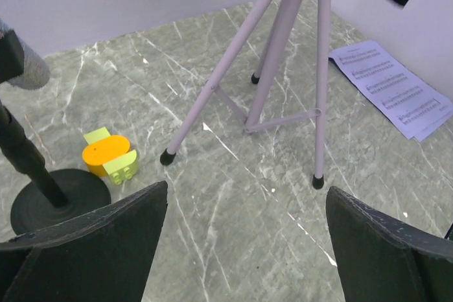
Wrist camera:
hmm, the microphone at pixel (34,79)... left of my hand or right?
=> To line up with the microphone at pixel (34,79), the gripper must shift left.
does the orange-and-green block at pixel (109,159) fall within 70 centimetres of gripper tips
=> yes
How far does the hand have to reach forward to get level with the microphone at pixel (34,79)?
=> In the gripper's forward direction, the gap from the tips to the microphone at pixel (34,79) measures 15.2 centimetres.
